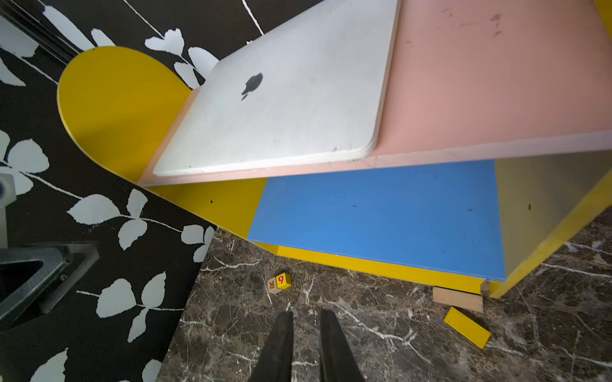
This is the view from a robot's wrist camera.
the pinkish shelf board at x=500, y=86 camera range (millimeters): 116
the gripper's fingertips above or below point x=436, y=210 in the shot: below
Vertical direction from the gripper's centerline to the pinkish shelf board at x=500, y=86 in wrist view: up
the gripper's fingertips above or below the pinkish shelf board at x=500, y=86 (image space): below
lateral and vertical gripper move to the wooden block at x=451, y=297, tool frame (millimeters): 274 to the right; 247 down
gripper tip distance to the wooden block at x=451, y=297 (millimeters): 428
